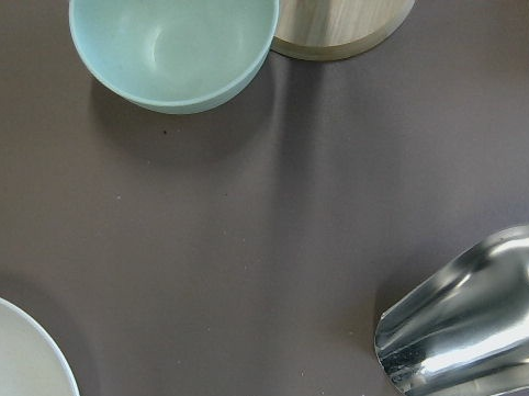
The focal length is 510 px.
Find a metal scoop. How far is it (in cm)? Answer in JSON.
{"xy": [519, 312], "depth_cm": 32.4}
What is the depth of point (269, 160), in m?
0.369
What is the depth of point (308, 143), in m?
0.370
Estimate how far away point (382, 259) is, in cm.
35.8
